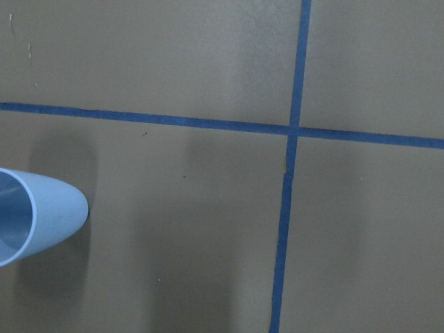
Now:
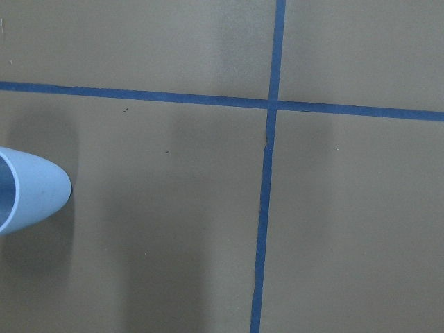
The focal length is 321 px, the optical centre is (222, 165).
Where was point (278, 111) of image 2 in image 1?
[299, 138]
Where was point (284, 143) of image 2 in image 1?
[304, 171]
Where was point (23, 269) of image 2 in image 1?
[38, 290]
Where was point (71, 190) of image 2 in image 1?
[88, 212]
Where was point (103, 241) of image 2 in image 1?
[117, 265]
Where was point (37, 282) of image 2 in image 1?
[51, 304]
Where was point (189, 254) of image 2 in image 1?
[203, 282]
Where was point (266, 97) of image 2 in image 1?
[287, 123]
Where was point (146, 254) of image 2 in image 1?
[160, 280]
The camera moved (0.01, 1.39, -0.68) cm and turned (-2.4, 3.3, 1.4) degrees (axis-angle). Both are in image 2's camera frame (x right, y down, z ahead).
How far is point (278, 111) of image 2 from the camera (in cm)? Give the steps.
Same point in image 1: (299, 138)
Lens distortion: small
Without the rotation = (299, 138) rotated by (2.4, -3.3, -1.4) degrees = (279, 123)
Disparity in y = 123 - 111 = 12 px
Pixels from centre = 123 - 165 = -42 px
Depth = (focal length * move down - pixels from centre * move ahead) / disparity = (321 * 1.39 - (-42) * (-0.68)) / 12 = (446.19 - 28.56) / 12 = 417.63 / 12 = 34.8 cm
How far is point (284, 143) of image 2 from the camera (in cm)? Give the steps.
Same point in image 1: (304, 171)
Lens distortion: small
Without the rotation = (304, 171) rotated by (2.4, -3.3, -1.4) degrees = (285, 156)
Disparity in y = 156 - 143 = 13 px
Pixels from centre = 156 - 165 = -9 px
Depth = (focal length * move down - pixels from centre * move ahead) / disparity = (321 * 1.39 - (-9) * (-0.68)) / 13 = (446.19 - 6.12) / 13 = 440.07 / 13 = 33.9 cm
